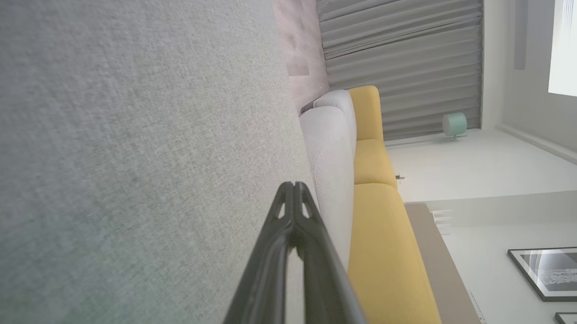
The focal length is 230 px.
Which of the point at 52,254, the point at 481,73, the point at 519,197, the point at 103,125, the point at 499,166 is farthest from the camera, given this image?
the point at 481,73

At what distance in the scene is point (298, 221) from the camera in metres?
0.077

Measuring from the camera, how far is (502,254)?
53.46 inches

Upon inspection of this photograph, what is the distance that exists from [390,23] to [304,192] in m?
3.618

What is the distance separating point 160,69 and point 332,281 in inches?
5.91

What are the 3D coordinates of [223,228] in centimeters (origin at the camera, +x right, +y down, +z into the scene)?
(-4.9, 5.1, 17.0)

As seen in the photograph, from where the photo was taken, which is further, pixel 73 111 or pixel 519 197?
pixel 519 197

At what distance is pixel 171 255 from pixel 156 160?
5.6 cm

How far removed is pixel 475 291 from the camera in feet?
3.865

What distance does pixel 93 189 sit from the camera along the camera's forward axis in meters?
0.100

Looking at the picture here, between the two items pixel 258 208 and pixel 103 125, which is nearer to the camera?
pixel 103 125

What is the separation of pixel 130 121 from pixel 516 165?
2.795 meters

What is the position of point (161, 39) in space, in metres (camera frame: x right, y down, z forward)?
(-0.080, -0.077, 0.143)

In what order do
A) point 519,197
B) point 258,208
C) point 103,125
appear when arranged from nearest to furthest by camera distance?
1. point 103,125
2. point 258,208
3. point 519,197

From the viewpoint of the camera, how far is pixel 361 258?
0.999 m

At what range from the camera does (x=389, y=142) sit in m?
3.322

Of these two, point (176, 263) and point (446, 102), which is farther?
point (446, 102)

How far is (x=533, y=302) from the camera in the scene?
3.374 feet

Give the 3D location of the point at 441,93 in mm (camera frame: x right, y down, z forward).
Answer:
(2069, -934, 3035)

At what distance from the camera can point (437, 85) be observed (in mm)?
3016

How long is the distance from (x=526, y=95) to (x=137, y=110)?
3623 mm

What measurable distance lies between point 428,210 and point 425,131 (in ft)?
6.682

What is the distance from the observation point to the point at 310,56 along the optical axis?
2.378 metres
